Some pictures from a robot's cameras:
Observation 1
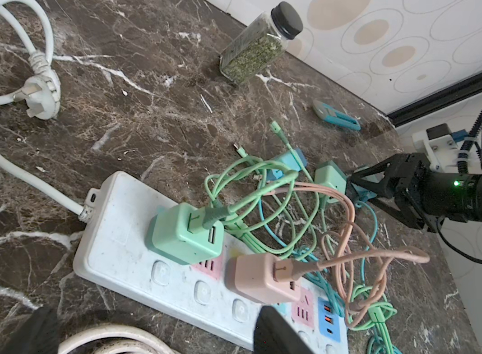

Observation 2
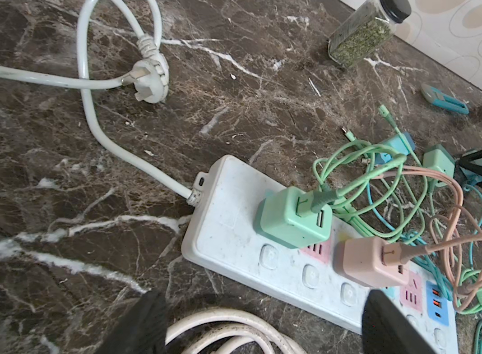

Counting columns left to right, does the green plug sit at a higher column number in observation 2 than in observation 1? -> Yes.
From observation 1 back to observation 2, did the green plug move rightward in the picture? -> Yes.
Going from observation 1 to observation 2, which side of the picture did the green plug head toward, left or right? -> Right.
